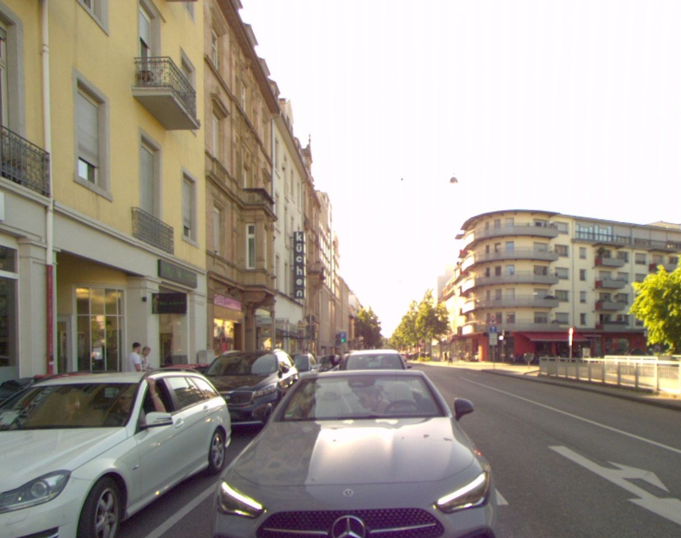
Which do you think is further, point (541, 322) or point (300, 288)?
point (541, 322)

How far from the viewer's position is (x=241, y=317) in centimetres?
2386

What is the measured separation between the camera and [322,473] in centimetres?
318

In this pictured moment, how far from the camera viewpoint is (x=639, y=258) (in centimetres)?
6713

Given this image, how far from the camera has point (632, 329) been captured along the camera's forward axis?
6307 centimetres

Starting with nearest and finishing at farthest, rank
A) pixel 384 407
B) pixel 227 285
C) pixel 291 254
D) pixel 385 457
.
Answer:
pixel 385 457
pixel 384 407
pixel 227 285
pixel 291 254

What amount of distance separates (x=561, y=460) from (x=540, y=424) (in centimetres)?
386

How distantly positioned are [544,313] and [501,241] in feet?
33.7

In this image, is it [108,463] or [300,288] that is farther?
[300,288]

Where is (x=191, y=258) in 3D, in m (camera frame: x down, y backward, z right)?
(-0.25, -18.56, -5.04)

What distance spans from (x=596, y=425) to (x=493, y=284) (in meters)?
52.7

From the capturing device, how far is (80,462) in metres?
4.18

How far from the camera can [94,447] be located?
4497 mm

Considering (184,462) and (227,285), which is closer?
(184,462)

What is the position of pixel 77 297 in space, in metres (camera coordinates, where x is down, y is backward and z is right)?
(0.98, -16.43, -7.87)

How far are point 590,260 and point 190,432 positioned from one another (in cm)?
6703

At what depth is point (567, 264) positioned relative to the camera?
204 ft

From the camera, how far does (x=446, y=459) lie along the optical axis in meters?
3.47

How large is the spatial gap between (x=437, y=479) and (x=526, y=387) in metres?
19.8

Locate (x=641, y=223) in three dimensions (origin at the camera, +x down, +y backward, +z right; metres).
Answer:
(-6.02, -66.07, 39.94)

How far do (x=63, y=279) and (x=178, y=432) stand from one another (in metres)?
10.2

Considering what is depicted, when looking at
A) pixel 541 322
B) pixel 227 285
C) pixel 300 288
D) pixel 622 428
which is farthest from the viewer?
pixel 541 322

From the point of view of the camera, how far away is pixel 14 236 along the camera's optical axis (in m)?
10.1
